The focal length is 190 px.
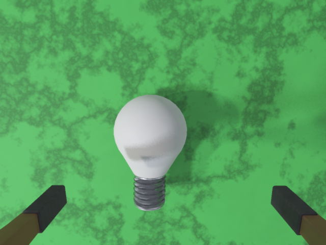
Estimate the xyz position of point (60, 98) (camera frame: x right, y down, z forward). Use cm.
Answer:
(-8.8, -2.1, 16.7)

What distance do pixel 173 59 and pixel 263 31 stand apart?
0.084 m

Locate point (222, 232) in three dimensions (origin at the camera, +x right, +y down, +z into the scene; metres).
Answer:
(0.060, 0.111, 0.195)

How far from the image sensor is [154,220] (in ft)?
0.615

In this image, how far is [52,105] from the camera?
0.549 ft

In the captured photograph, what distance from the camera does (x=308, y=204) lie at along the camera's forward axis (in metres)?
0.198

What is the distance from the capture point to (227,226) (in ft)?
0.637

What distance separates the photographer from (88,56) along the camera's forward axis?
0.540ft

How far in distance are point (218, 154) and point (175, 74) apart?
0.278 ft

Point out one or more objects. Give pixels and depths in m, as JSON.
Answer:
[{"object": "bulb", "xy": [150, 145], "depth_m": 0.122}]

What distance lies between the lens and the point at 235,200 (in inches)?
7.53

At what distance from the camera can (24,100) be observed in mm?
165

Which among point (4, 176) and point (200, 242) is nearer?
point (4, 176)

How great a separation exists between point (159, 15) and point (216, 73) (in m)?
0.070

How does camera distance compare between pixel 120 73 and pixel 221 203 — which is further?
pixel 221 203

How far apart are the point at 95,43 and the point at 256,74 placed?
14.6cm

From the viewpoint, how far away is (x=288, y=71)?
7.06 inches
